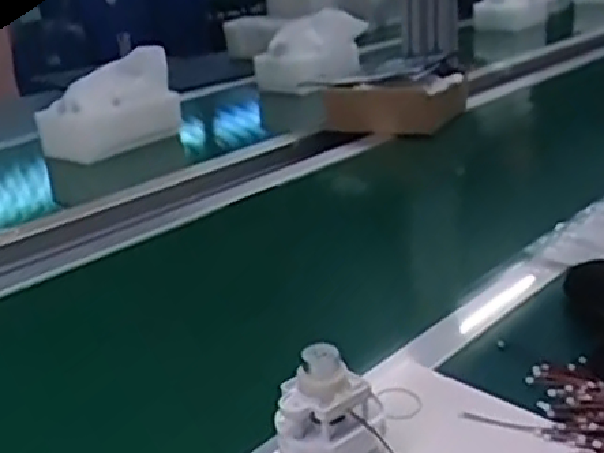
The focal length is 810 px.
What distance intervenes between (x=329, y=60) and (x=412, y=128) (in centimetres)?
41.0

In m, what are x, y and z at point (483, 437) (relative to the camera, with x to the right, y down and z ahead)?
(0.121, 0.141, 0.536)

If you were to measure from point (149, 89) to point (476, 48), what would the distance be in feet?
4.07

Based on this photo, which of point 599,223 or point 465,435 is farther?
point 599,223

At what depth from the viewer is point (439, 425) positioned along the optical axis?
1.807ft

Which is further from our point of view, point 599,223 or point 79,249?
point 79,249

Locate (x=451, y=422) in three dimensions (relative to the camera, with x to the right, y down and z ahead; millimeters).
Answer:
(104, 135, 555)

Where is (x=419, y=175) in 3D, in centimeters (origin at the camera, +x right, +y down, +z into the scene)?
(19.4, -8.5, 133.2)

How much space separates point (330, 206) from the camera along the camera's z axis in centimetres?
141.2

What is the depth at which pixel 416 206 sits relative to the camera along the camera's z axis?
1.37m

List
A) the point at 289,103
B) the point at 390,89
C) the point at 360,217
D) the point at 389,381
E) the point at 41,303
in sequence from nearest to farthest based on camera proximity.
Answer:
the point at 389,381
the point at 41,303
the point at 390,89
the point at 360,217
the point at 289,103

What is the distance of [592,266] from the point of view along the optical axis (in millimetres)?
709

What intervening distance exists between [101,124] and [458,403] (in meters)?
0.92

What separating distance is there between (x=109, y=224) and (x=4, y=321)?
0.582 ft

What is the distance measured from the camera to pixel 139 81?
1.40 metres

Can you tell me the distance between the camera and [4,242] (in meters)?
1.01

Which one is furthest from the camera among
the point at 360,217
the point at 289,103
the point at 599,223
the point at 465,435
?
the point at 289,103

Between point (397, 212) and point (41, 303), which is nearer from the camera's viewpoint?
point (41, 303)

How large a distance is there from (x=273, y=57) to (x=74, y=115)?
0.50m

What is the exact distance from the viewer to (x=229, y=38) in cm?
212.4

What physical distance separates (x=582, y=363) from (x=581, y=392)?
1.60 inches

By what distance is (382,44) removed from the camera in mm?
2480

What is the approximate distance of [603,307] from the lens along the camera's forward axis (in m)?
0.67
